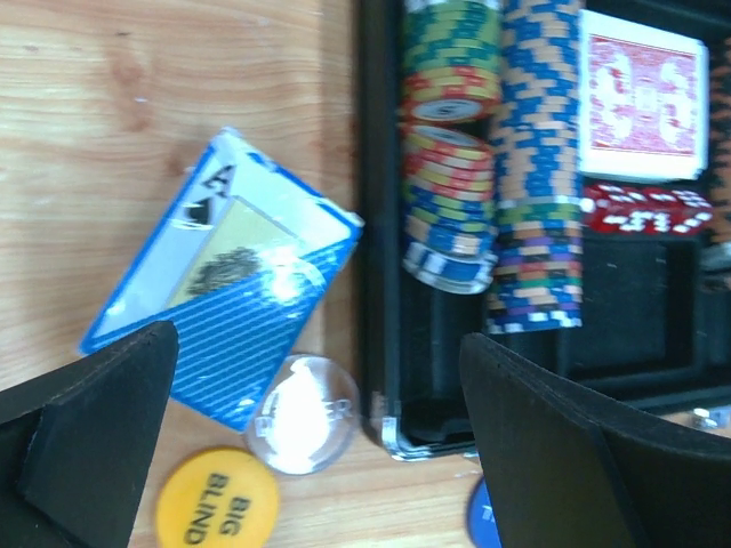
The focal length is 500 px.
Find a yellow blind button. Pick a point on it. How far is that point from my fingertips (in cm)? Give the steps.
Where the fingertips would meet: pixel (317, 340), depth: about 14.9 cm
Yellow blind button: pixel (218, 502), depth: about 19.3 cm
Forward = object depth - fingertip depth = 19.3 - 14.9 = 4.4 cm
Right of the fingertips: about -3.9 cm
Down from the fingertips: about 7.0 cm
Total distance = sqrt(forward^2 + right^2 + down^2) = sqrt(4.4^2 + (-3.9)^2 + 7.0^2) = 9.1 cm
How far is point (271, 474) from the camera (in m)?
0.20
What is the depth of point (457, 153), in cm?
18.3
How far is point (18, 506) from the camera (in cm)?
7.3
